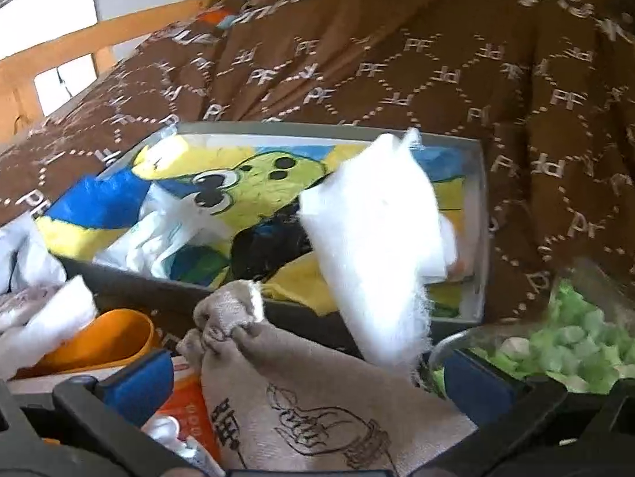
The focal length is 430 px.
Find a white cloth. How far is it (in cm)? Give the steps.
Location: (382, 241)
Edges: (352, 158), (423, 352)
Size in the image = √((423 − 352)² + (352 − 158)²) = 207 px
Physical size ≈ 9.7 cm
Distance from the camera = focal length × physical size ÷ size in the image = 430 × 9.7 ÷ 207 = 20.1 cm
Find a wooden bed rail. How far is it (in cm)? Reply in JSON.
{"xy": [2, 91], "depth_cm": 52.1}
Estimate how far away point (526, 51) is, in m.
0.44
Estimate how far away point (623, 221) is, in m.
0.26
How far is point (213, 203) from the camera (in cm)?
39.1
